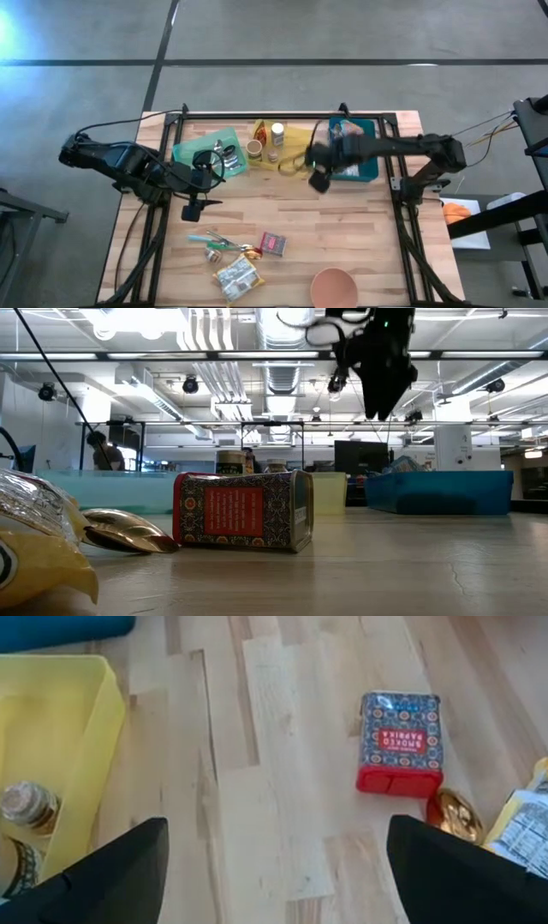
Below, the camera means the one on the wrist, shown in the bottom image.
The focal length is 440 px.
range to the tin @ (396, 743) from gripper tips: 11.2 in
